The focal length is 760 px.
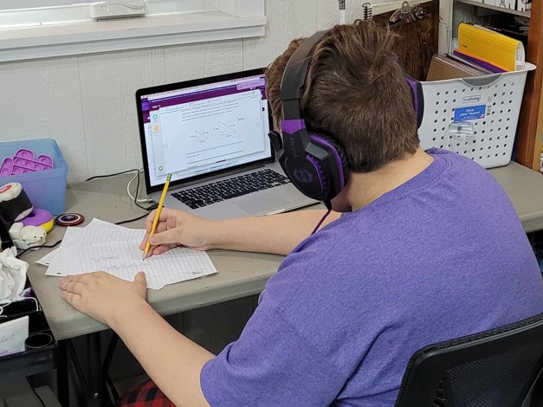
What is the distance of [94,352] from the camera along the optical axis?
1.61 metres

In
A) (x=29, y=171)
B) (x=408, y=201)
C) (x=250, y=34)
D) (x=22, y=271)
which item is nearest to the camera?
(x=408, y=201)

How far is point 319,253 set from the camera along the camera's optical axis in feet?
3.08

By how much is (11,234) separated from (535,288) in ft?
3.34

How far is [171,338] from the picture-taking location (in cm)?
117

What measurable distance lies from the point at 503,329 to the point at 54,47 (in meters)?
1.34

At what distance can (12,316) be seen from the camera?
1.20 meters

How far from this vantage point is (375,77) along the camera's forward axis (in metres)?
0.96

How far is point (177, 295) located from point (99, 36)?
747 millimetres

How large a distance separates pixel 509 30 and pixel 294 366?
58.1 inches

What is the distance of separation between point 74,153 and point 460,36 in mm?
1078

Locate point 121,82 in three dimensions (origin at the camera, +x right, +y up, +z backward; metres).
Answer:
(-0.37, 0.30, -1.90)

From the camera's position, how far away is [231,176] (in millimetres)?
1863

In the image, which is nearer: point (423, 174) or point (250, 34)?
point (423, 174)

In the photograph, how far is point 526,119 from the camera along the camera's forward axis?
1.97m

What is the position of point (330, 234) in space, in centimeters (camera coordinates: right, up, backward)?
(7, -4, -96)

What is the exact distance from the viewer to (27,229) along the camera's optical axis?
1543 millimetres

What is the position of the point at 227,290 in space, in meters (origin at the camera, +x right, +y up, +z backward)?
(-0.08, -0.16, -1.43)

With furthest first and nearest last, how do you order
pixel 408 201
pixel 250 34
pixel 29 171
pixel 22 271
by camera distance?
pixel 250 34
pixel 29 171
pixel 22 271
pixel 408 201

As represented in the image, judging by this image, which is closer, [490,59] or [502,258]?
[502,258]

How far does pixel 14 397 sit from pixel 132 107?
2.79 feet

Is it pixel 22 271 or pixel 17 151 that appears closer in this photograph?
pixel 22 271

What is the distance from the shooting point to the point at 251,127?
1.87 meters
